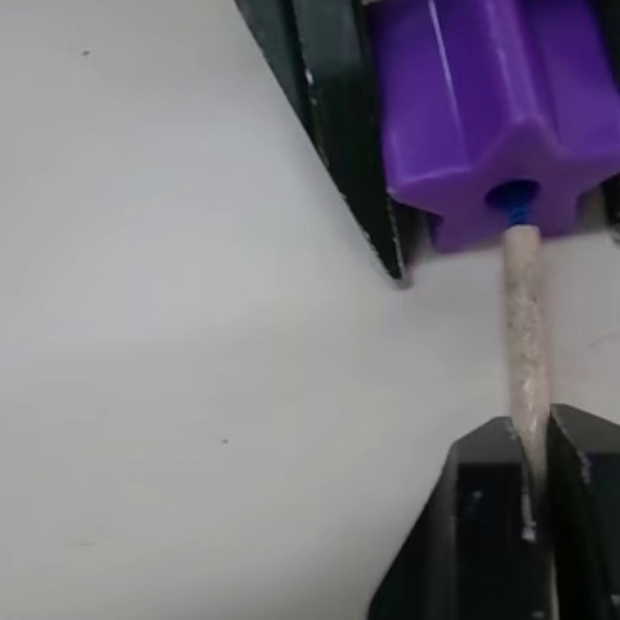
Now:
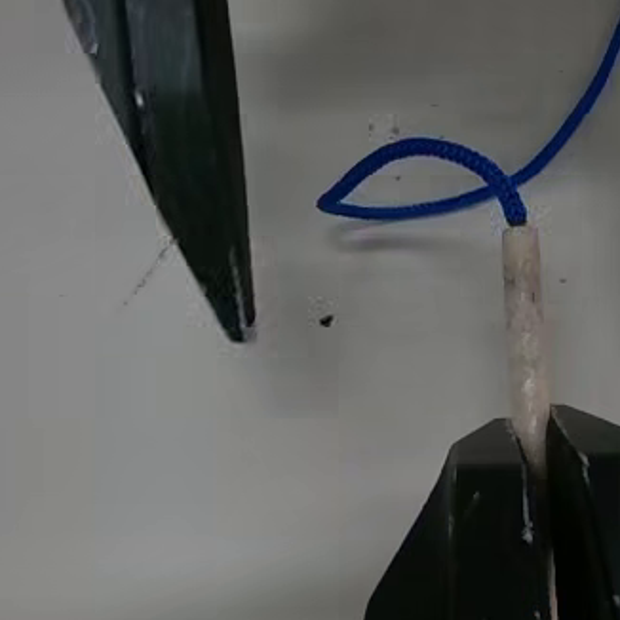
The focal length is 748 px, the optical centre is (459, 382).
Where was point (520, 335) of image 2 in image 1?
moved
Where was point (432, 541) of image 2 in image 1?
on the gripper
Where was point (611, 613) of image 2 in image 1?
on the gripper
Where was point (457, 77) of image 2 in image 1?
out of view
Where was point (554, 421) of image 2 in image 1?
on the gripper
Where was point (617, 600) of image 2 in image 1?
on the gripper
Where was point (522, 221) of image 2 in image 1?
on the gripper
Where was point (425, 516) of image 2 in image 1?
on the gripper
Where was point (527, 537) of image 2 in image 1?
on the gripper
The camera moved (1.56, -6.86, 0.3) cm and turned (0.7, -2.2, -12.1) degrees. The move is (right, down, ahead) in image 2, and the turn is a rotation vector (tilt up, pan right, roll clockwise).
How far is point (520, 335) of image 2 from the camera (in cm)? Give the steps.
Match in image 1: it moved, so can't triangulate
Depth by eye ≈ 10.5 cm
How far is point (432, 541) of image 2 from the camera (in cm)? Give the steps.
Match in image 1: it moves with the camera, so can't triangulate
Depth by eye ≈ 7.2 cm
